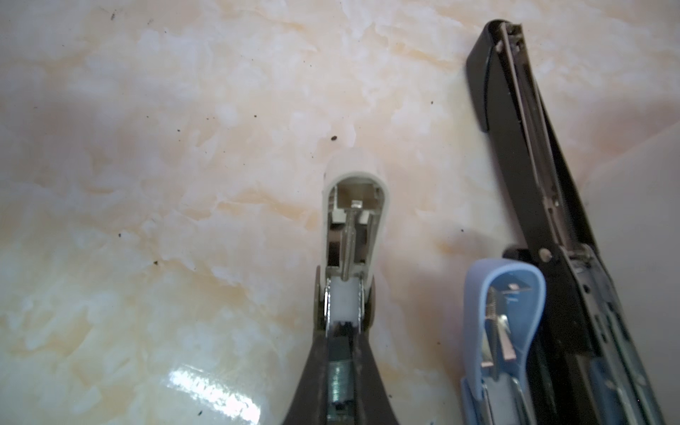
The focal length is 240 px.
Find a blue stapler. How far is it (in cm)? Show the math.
Position in the image: (504, 284)
Endpoints: (464, 341), (530, 343)
Size in pixels = √((530 - 464)² + (343 - 341)²) = 66 px
Real size ≈ 2.7 cm
Distance from the camera = focal length · real size / size in pixels = 240 · 2.7 / 66 = 9.8 cm
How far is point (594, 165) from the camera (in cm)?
15.9
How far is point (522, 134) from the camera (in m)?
0.13
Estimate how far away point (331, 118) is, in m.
0.16
